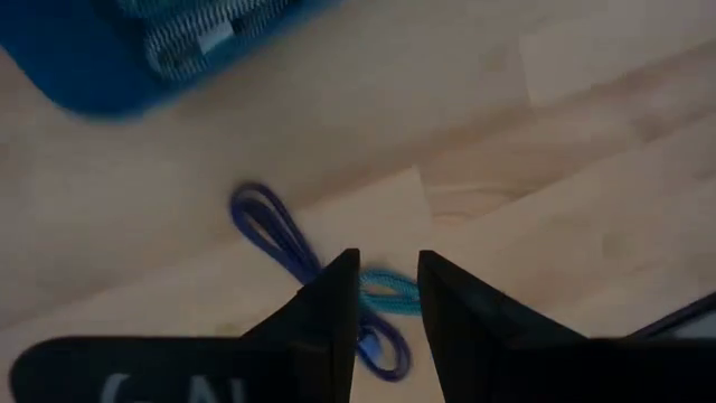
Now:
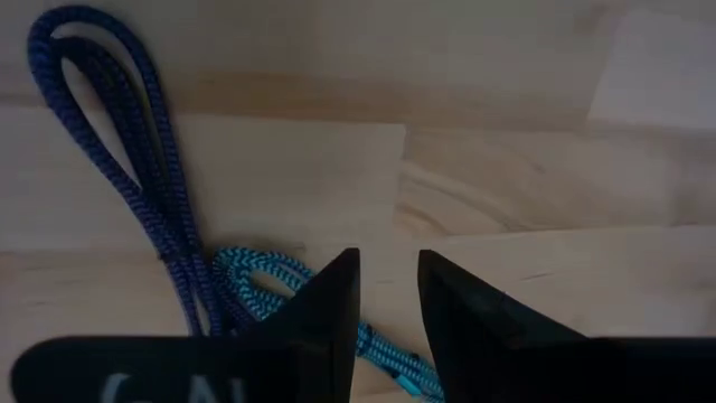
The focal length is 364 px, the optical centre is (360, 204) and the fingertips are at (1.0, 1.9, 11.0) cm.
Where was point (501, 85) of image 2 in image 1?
[461, 116]
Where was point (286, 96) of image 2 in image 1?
[344, 180]
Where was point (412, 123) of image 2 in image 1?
[419, 164]
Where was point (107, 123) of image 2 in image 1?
[267, 233]
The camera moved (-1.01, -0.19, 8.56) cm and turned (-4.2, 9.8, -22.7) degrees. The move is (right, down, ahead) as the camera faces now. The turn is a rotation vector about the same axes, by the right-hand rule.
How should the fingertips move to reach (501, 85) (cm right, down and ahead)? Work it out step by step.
In image 1: (461, 116)
Lens distortion: small
Corrected for the turn = (461, 116) rotated by (4.2, -9.8, 22.7) degrees = (429, 125)
Parallax in x = 429 - 501 = -72 px
Pixels from centre = 429 - 360 = 69 px
Depth = (focal length · move right - pixels from centre · move ahead) / parallax = (364 · (-1.01) - 69 · 8.56) / (-72) = (-367.64 - 590.64) / (-72) = -958.28 / (-72) = 13.3 cm
Right of the camera = (x - centre x) · depth / focal length = (501 - 360) · 13.3 / 364 = 5.2 cm
Down from the camera = (y - centre y) · depth / focal length = (85 - 204) · 13.3 / 364 = -4.3 cm
Offset = (right, down, depth) - fingertips = (5.2, -4.3, 13.3) - (1.0, 1.9, 11.0) = (4.2, -6.2, 2.3) cm
Would closing now pinch that exact spot? no
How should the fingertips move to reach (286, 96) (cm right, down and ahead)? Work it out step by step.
In image 1: (344, 180)
Lens distortion: small
Corrected for the turn = (344, 180) rotated by (4.2, -9.8, 22.7) degrees = (298, 136)
Parallax in y = 136 - 96 = 40 px
Pixels from centre = 136 - 204 = -68 px
Depth = (focal length · move down - pixels from centre · move ahead) / parallax = (364 · (-0.19) - (-68) · 8.56) / 40 = (-69.16 - (-582.08)) / 40 = 512.92 / 40 = 12.8 cm
Right of the camera = (x - centre x) · depth / focal length = (286 - 360) · 12.8 / 364 = -2.6 cm
Down from the camera = (y - centre y) · depth / focal length = (96 - 204) · 12.8 / 364 = -3.8 cm
Offset = (right, down, depth) - fingertips = (-2.6, -3.8, 12.8) - (1.0, 1.9, 11.0) = (-3.6, -5.7, 1.8) cm
Would closing now pinch that exact spot? no
